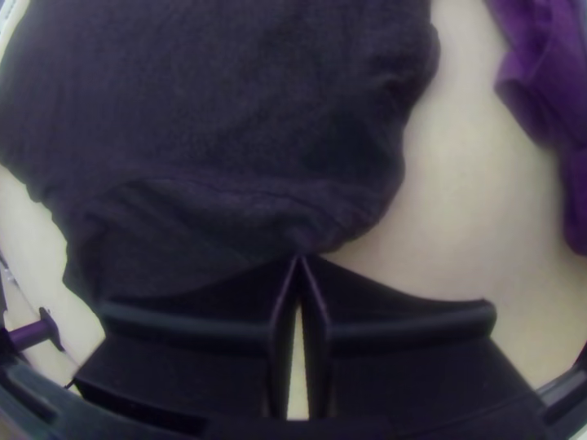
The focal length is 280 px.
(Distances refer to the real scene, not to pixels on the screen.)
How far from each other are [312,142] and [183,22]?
0.436 ft

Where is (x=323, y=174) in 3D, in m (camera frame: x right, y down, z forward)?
(0.015, -0.022, 0.135)

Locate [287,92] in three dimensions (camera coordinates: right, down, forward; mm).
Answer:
(-3, -66, 136)

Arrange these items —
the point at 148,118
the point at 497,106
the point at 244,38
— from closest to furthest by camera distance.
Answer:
the point at 497,106, the point at 244,38, the point at 148,118

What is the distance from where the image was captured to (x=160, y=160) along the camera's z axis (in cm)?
16.0

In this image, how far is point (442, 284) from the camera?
0.137m

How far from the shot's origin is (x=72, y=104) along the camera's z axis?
0.179m

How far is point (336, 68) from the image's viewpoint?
4.92 inches

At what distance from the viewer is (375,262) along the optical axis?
0.473ft

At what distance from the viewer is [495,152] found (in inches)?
4.75

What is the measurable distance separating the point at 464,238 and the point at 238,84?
0.151m

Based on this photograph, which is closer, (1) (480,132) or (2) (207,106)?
(1) (480,132)

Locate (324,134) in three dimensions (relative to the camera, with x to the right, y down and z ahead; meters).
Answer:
(0.015, -0.041, 0.131)

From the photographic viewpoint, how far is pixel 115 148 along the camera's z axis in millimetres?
170

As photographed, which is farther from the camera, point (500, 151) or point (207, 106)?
point (207, 106)

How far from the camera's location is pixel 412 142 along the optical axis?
0.432 feet

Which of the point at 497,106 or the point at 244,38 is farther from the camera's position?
the point at 244,38

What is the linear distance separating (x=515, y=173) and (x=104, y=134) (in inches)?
10.93

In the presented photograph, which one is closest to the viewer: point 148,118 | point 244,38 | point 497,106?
point 497,106

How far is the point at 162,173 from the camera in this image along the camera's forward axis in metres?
0.158

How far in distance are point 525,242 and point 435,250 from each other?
60 mm

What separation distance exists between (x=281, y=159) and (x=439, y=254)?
9.9 cm

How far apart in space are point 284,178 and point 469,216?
3.97 inches
